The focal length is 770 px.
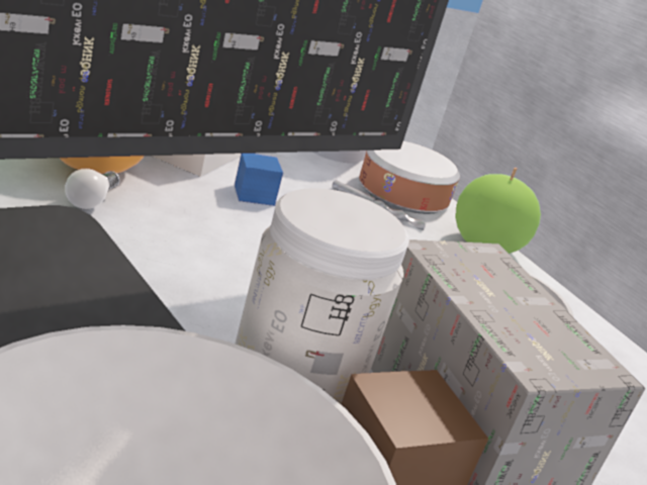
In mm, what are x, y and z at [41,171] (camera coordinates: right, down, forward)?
(-201, -51, 552)

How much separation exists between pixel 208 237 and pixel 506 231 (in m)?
0.227

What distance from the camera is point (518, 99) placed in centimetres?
102.7

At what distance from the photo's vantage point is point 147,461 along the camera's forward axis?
0.332 m

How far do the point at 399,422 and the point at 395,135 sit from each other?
0.241 m

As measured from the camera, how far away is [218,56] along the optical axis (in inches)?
15.97

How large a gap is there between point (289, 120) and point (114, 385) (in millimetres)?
191

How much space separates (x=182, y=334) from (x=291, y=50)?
176 mm

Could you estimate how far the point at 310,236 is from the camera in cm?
33.6

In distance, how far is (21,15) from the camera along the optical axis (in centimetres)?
33.7

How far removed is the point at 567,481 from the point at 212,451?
0.167 metres

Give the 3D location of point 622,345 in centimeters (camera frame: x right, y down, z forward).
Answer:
(21.1, 7.3, 54.5)

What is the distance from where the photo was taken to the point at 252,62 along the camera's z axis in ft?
1.377

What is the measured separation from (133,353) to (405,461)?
0.129 metres

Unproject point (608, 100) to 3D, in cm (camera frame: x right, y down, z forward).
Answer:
(33.5, -16.7, 90.7)

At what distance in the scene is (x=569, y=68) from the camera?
0.953 meters

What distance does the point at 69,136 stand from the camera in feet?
1.245

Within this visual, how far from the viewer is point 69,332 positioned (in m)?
0.332
